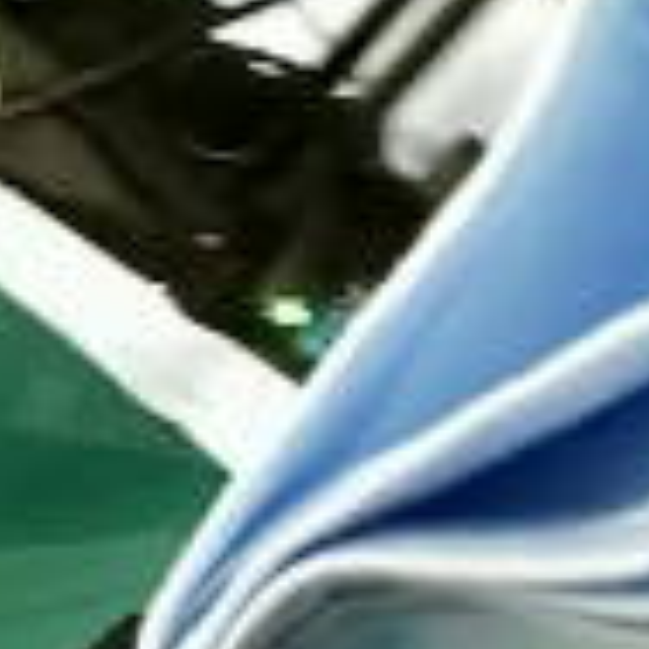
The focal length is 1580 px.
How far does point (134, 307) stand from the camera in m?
0.540

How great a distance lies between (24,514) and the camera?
1.858ft

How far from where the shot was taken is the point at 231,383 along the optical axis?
50.8cm

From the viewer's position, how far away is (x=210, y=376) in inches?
20.25

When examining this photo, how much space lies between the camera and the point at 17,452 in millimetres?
574

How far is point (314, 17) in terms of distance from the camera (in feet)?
1.709

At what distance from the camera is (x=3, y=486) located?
1.888 ft

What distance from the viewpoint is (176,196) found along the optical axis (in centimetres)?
34.2

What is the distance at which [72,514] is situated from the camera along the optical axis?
55.3 centimetres

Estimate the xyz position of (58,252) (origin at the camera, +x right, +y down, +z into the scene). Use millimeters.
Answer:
(-95, -26, 565)

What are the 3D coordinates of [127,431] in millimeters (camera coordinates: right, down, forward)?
(-68, 37, 544)

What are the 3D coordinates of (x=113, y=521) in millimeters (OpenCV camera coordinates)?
(-72, 68, 540)
